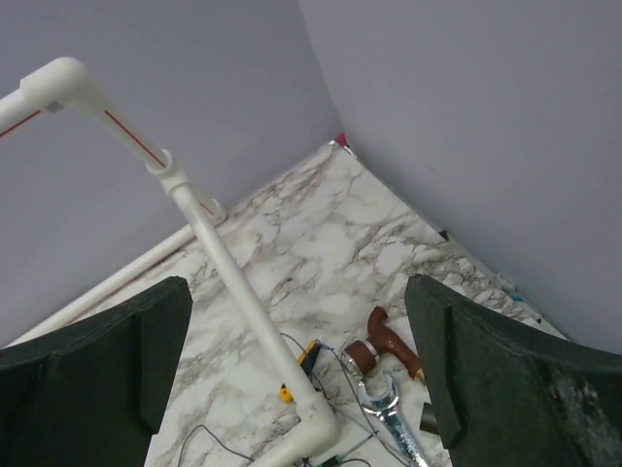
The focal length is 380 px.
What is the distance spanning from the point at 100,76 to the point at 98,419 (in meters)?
0.517

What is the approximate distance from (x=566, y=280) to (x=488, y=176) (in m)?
0.129

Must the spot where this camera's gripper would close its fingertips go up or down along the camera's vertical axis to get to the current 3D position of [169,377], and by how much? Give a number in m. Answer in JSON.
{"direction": "down", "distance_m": 0.028}

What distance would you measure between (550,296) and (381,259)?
208 millimetres

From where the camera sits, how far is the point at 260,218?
662mm

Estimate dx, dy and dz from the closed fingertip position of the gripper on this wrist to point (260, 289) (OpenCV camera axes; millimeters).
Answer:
(-73, 61, 424)

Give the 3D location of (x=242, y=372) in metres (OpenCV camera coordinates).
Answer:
(-0.094, 0.181, 0.505)

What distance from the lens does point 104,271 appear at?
664 millimetres

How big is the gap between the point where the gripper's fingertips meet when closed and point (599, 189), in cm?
25.6

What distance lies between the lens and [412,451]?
386 mm

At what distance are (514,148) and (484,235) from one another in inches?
6.50

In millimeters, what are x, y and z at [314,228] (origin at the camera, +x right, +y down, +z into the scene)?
(1, -12, 610)

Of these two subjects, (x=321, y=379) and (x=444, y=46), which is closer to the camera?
(x=444, y=46)

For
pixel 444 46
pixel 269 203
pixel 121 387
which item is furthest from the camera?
pixel 269 203

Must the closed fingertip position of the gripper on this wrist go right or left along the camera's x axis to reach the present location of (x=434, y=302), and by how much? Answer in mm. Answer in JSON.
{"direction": "right", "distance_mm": 44}

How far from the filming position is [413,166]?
1.767ft

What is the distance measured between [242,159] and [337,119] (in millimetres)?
192

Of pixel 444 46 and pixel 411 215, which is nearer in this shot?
pixel 444 46

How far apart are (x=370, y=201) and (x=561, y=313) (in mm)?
296

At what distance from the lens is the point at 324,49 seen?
1.850ft

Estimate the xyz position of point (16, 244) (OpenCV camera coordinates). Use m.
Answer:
(-0.442, 0.014, 0.560)

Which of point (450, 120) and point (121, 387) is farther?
point (450, 120)

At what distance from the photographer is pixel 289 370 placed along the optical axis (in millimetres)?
423

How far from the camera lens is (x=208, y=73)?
1.789 ft

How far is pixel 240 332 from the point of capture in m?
0.541

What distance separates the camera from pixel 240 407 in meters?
0.477

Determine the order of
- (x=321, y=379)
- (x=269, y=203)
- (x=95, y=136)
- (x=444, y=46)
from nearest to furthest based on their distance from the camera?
1. (x=444, y=46)
2. (x=321, y=379)
3. (x=95, y=136)
4. (x=269, y=203)
